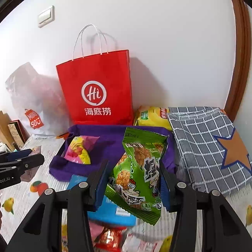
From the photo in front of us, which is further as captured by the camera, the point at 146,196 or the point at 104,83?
the point at 104,83

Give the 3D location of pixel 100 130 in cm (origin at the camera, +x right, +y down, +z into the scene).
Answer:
(-9.1, 1.6, 41.6)

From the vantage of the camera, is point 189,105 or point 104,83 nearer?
point 104,83

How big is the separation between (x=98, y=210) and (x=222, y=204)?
0.199 meters

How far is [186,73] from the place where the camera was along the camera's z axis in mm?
385

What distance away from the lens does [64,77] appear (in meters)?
0.319

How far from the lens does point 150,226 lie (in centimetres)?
18.0

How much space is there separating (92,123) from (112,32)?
34.1cm

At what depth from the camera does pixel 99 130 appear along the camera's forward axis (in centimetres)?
41.7

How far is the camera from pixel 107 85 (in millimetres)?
329

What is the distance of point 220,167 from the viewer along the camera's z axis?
0.791ft

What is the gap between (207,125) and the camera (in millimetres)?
354

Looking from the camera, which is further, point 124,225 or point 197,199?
point 124,225

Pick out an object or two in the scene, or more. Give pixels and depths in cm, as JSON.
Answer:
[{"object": "green snack bag", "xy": [140, 172], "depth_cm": 8.8}, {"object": "grey checked cloth bag", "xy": [208, 143], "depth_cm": 31.1}, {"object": "blue pack", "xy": [111, 211], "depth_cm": 17.0}, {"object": "yellow packet", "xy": [153, 116], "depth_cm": 41.6}, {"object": "purple tray", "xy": [109, 143], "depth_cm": 38.6}]

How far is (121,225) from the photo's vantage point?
168mm

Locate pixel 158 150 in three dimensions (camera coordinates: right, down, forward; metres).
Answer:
(0.030, 0.023, 0.107)

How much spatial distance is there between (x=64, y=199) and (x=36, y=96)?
1.306 ft

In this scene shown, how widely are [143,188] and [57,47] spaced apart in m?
0.536
